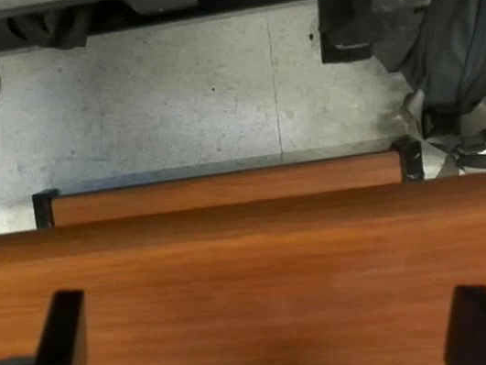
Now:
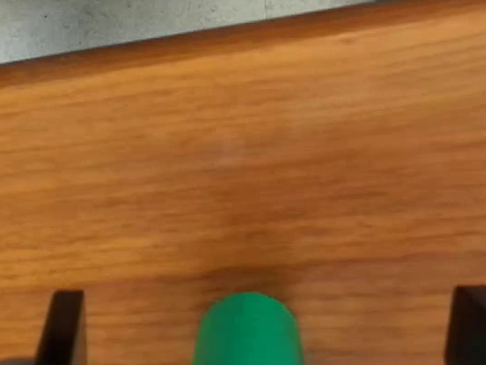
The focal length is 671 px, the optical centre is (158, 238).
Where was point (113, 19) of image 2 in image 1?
[125, 74]
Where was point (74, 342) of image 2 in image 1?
on the gripper
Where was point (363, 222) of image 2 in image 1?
out of view
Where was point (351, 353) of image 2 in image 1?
out of view
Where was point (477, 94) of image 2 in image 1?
out of view
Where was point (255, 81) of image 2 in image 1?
[307, 258]
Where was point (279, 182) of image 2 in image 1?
[327, 342]
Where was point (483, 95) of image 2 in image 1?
out of view
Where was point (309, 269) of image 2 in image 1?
out of view
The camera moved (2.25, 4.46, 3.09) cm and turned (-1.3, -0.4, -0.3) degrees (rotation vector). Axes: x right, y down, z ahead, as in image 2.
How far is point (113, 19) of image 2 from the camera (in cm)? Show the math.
In image 1: (125, 74)
Lens distortion: small
With the camera's turn undone = (125, 74) rotated by (1.3, 0.4, 0.3) degrees = (130, 58)
Parallax in y = 58 - 19 = 39 px
Pixels from centre = 58 - 238 = -180 px
Depth = (focal length · move down - pixels from centre · move ahead) / parallax = (671 · 4.46 - (-180) · 3.09) / 39 = (2992.66 - (-556.2)) / 39 = 3548.86 / 39 = 91.0 cm
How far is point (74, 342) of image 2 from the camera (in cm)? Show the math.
In image 1: it moves with the camera, so can't triangulate
Depth by eye ≈ 12.9 cm
